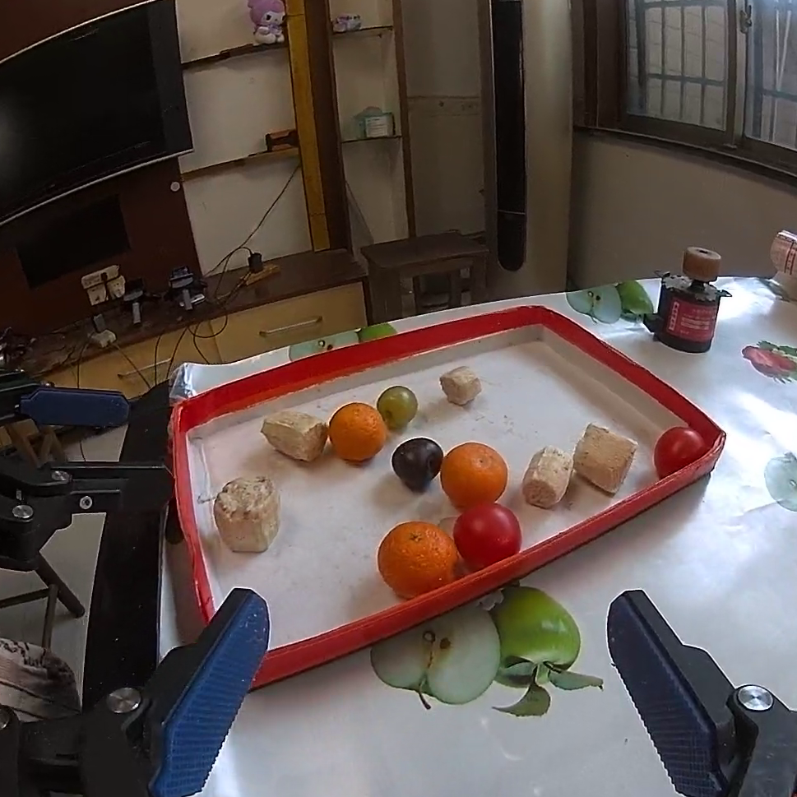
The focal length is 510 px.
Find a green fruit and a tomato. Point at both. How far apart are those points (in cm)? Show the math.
Green fruit: at (447, 659), depth ≈ 21.0 cm
Tomato: at (488, 532), depth ≈ 22.9 cm
Gap in the image plane ≈ 5.7 cm
Depth gap = 22.9 - 21.0 = 1.9 cm
Total distance = sqrt(gap in the image plane^2 + depth gap^2) = sqrt(5.7^2 + 1.9^2) = 6.0 cm
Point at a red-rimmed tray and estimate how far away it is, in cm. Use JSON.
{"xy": [552, 377], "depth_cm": 37.0}
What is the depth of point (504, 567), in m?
0.212
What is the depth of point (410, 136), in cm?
174.9
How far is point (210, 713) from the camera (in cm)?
8.0
